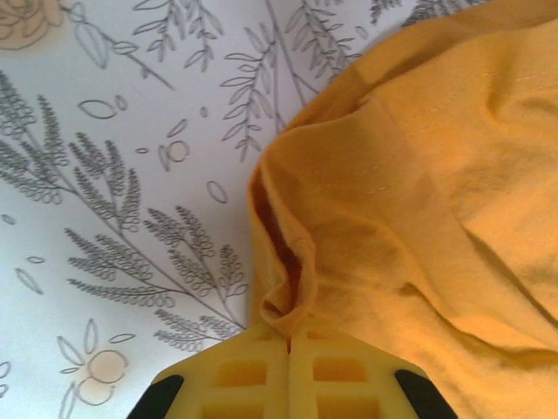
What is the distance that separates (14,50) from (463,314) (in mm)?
171

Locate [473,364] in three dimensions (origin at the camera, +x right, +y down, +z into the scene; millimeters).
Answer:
(81, 65, 141)

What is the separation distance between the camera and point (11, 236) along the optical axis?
0.295ft

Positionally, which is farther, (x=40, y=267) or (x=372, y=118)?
(x=372, y=118)

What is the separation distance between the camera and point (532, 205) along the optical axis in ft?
0.467

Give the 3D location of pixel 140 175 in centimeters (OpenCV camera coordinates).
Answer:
(-4.1, -1.0, 9.8)

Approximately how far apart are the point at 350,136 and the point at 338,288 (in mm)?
53

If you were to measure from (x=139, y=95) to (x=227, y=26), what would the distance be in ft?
0.109

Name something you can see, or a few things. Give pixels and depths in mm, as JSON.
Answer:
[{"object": "table", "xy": [114, 175], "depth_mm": 96}]

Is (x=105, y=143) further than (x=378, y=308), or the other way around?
(x=378, y=308)

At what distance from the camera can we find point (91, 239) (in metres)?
0.096

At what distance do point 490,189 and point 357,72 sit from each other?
0.073 meters

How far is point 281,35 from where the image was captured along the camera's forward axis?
4.13 inches

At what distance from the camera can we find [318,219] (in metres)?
0.117

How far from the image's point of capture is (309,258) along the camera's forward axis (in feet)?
0.343

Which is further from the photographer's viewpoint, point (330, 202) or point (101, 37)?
point (330, 202)

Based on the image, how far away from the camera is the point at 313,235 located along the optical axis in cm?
11.7

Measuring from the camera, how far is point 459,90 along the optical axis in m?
0.123
